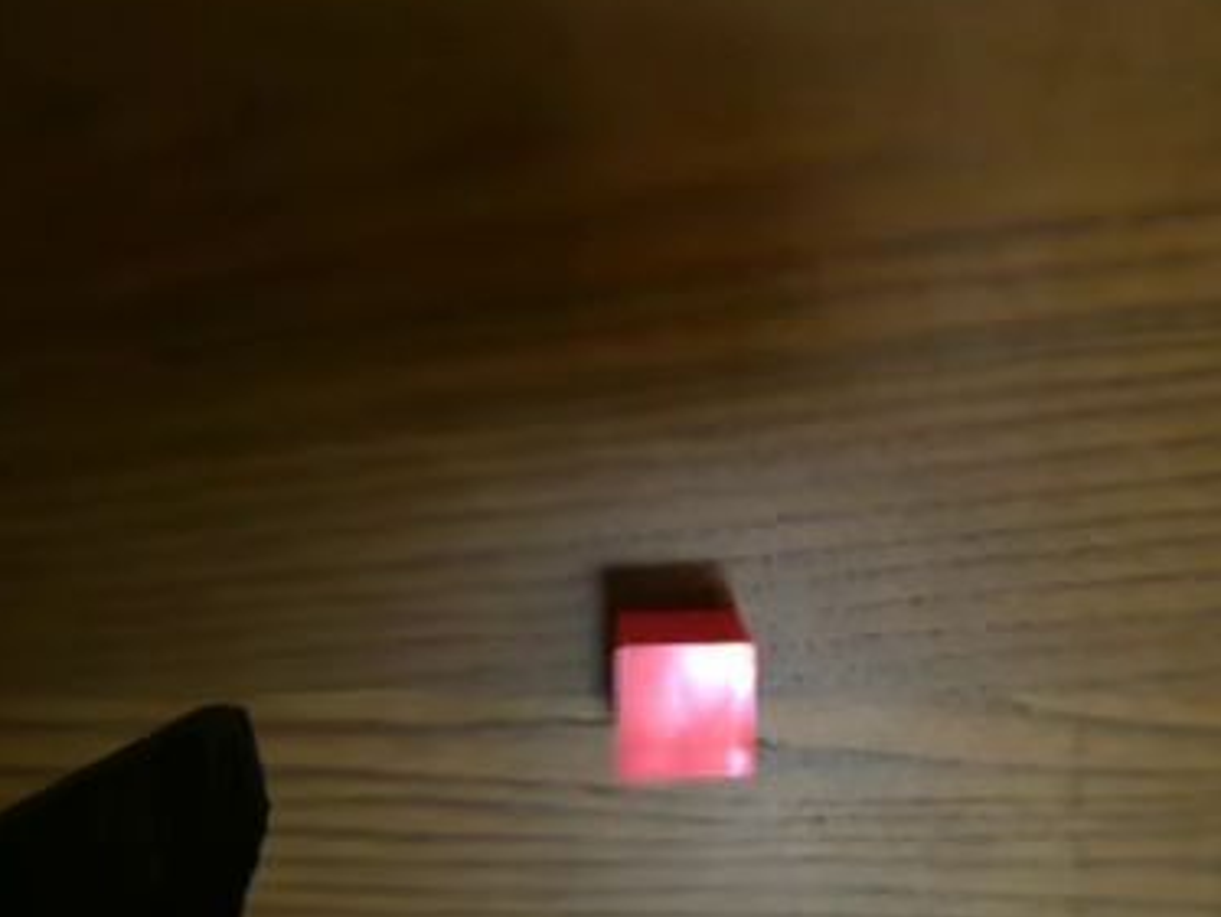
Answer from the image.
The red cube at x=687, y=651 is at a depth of 20.2 centimetres.
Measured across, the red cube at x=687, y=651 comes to 2.7 centimetres.
